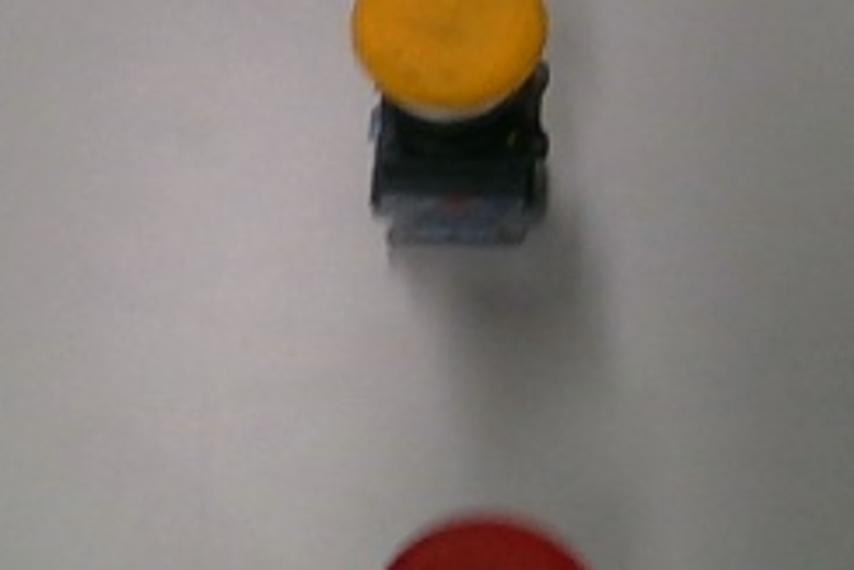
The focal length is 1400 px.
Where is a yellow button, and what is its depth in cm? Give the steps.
Location: (453, 22)
Endpoints: (355, 29), (544, 29)
Size in the image = 544 - 355 = 189 px
Real size: about 3.6 cm
Depth = focal length * real size / size in the image = 1400 * 3.6 / 189 = 26.7 cm
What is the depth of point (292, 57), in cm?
35.6
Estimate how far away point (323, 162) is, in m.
0.34
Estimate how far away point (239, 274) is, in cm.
32.7
